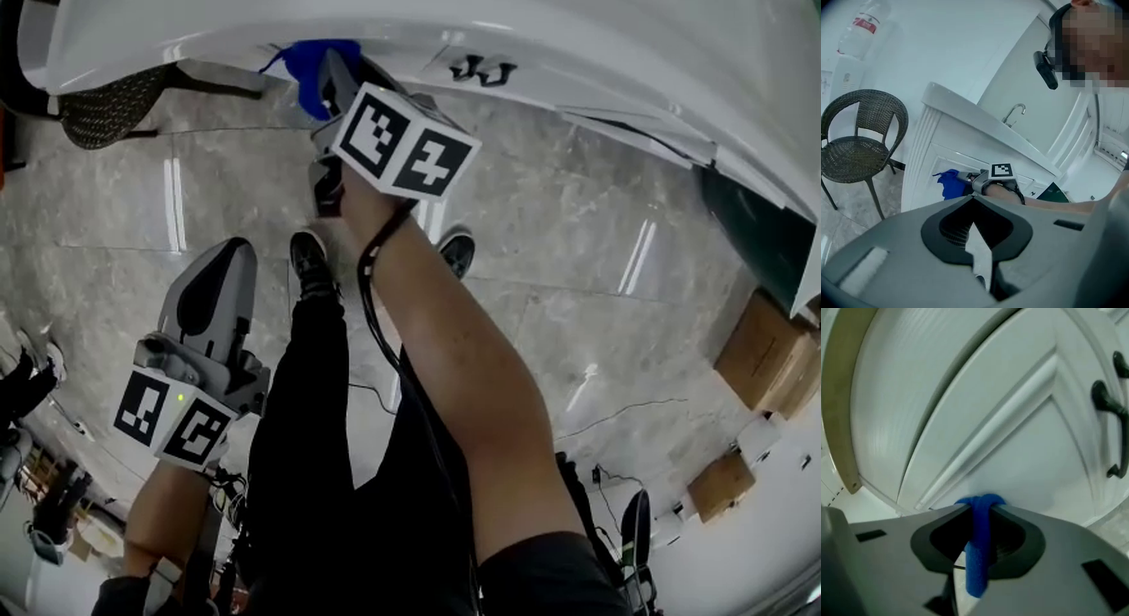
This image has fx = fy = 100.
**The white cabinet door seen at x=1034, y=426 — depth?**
6.0 centimetres

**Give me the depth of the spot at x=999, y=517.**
8.0 centimetres

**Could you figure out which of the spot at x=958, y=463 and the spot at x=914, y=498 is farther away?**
The spot at x=914, y=498

